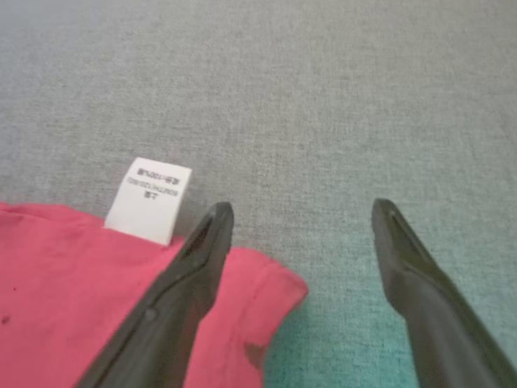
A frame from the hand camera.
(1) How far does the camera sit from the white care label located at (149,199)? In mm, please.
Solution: 137 millimetres.
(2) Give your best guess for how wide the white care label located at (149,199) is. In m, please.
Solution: 0.027 metres.
